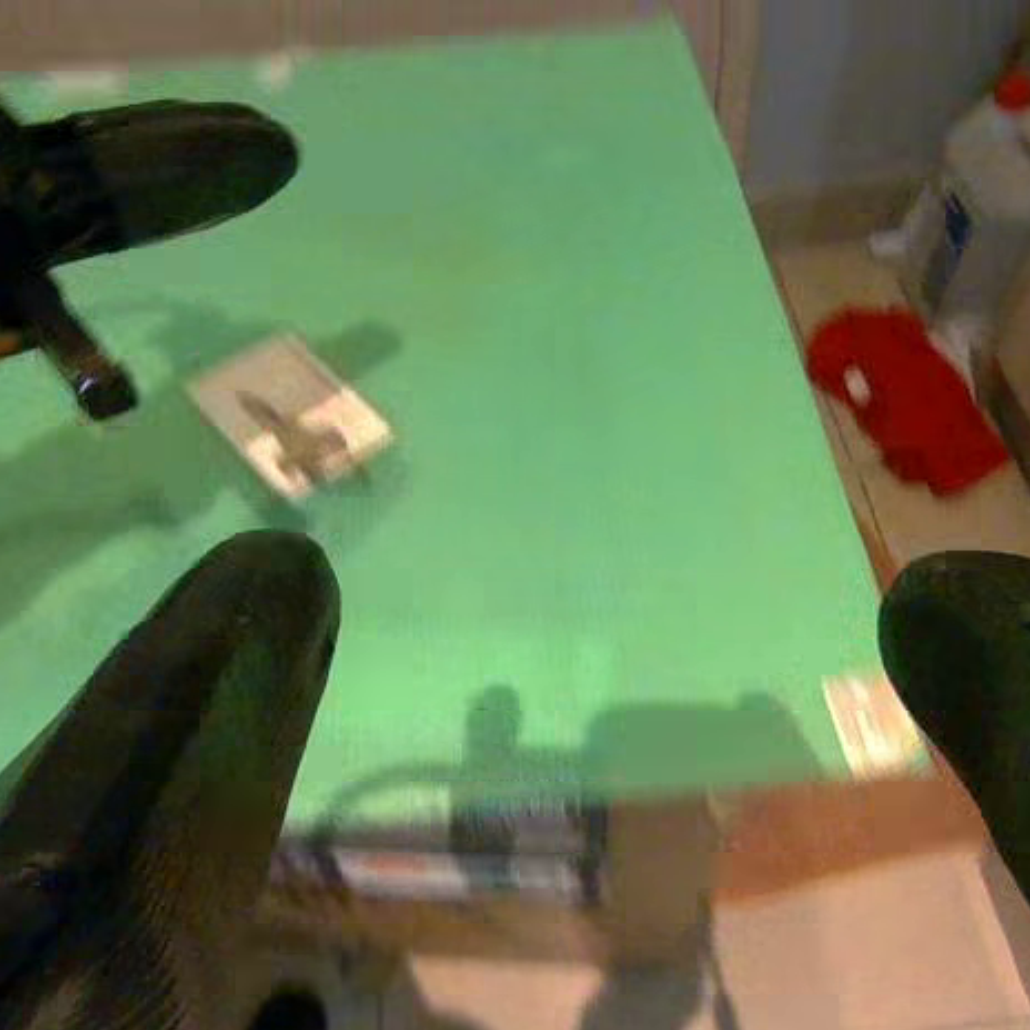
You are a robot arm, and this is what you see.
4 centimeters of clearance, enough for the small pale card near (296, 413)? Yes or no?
no

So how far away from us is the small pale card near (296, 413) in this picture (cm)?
35.1

